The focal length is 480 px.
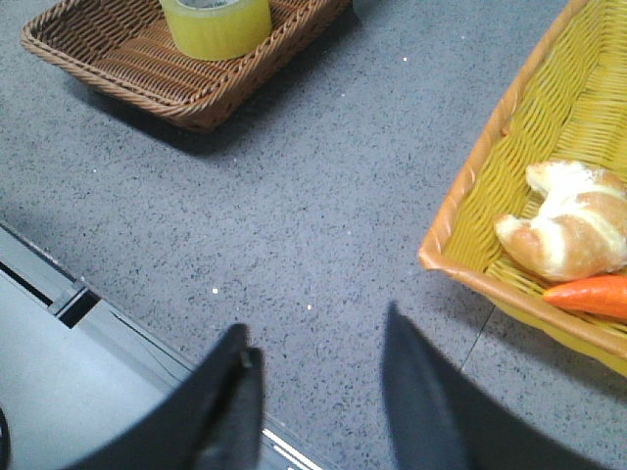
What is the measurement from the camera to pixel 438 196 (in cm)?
40.2

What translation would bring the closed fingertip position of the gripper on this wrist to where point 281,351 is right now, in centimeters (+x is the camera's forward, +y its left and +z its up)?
(21.3, 2.3, -5.5)

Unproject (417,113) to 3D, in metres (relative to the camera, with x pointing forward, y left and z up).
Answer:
(0.463, -0.103, 0.106)

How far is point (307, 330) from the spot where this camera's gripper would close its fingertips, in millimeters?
228

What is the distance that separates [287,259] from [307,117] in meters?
0.164

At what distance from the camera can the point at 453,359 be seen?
32.1 cm

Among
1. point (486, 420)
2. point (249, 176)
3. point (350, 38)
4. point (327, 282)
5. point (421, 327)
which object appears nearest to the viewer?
point (486, 420)

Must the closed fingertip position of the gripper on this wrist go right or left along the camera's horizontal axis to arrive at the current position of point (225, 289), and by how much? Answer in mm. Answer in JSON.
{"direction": "left", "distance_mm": 67}

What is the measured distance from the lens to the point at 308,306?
35.1 cm

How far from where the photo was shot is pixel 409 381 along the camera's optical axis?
0.087m

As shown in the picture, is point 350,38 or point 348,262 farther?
point 350,38

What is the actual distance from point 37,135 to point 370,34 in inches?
14.40

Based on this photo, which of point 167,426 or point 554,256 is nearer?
point 167,426

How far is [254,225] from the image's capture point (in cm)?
39.8

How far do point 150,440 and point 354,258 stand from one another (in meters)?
0.309

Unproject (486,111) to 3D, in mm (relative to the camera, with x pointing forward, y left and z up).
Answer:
(457, -166, 106)

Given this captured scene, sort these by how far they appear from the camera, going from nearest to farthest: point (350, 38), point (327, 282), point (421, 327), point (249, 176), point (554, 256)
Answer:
point (554, 256) → point (421, 327) → point (327, 282) → point (249, 176) → point (350, 38)

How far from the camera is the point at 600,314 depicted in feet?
1.029

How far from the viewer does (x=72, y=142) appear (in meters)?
0.475

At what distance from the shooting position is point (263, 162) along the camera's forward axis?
1.445ft

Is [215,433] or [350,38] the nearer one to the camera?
[215,433]

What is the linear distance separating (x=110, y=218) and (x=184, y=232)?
0.227 feet

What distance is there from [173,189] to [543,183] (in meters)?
0.300

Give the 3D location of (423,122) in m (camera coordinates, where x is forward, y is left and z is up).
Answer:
(0.454, -0.106, 0.095)

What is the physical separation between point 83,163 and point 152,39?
0.179 metres

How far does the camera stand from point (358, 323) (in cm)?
34.0

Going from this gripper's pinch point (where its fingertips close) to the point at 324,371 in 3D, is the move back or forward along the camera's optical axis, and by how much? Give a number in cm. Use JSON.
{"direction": "forward", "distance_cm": 20.6}
